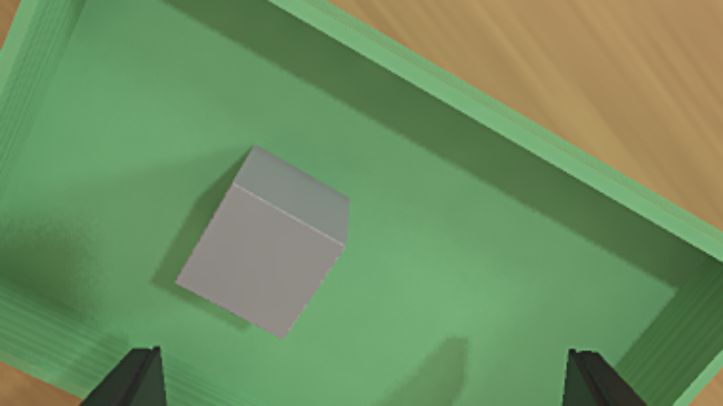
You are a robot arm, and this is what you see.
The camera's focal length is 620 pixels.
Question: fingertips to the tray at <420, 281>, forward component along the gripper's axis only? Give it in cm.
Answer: 4.8 cm

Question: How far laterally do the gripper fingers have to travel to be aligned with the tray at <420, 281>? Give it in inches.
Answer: 0.7 in right

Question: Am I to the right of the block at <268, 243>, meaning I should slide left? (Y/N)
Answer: Y

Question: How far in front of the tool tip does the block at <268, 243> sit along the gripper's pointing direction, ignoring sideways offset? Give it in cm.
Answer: 1.5 cm

